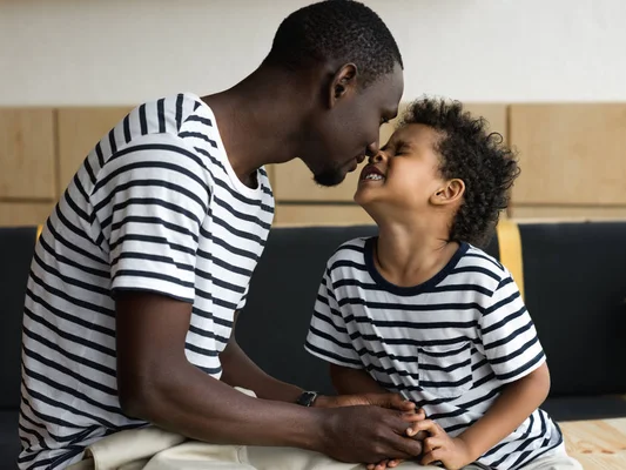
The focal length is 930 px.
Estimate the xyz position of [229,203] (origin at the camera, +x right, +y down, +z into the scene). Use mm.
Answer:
(-127, -47, 1415)

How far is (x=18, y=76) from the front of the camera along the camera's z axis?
4.00 m

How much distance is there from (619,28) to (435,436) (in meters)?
2.74

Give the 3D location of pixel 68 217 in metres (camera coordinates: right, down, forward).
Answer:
(-0.36, -0.02, 1.35)

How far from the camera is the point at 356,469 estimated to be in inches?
56.5

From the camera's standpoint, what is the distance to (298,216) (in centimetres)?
373

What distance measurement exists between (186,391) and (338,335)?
51 cm

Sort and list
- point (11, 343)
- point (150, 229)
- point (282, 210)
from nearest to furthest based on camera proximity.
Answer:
point (150, 229) → point (11, 343) → point (282, 210)

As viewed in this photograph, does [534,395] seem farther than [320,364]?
No

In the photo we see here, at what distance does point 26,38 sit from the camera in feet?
13.1

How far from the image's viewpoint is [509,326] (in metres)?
1.53

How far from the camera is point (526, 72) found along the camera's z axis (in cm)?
379

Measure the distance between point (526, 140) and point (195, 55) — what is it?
1.40 meters

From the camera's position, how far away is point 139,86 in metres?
3.93

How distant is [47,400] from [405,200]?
687 millimetres

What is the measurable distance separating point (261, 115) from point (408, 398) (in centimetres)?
57

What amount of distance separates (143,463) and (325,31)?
71 cm

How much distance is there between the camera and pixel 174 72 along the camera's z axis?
3905mm

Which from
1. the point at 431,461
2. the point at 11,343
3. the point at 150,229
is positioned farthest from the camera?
the point at 11,343

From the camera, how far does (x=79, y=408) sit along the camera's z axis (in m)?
1.38

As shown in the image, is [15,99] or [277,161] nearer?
[277,161]

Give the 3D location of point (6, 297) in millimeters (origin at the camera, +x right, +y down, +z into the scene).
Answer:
(-797, 163, 2412)

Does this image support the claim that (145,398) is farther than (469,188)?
No
